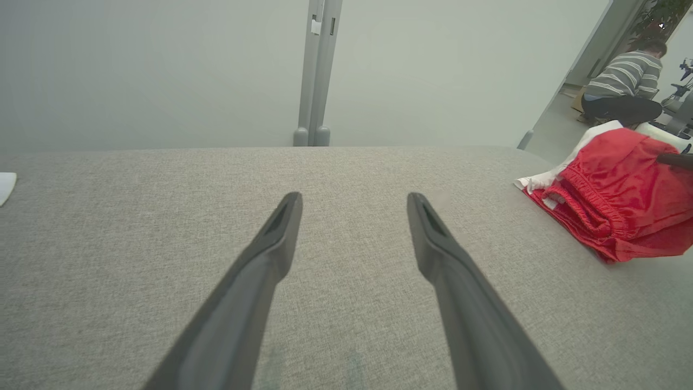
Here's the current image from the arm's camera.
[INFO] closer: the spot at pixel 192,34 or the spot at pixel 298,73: The spot at pixel 192,34
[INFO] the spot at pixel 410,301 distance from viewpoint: 8 inches
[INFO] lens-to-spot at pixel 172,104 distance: 20 inches
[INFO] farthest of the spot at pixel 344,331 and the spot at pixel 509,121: The spot at pixel 509,121
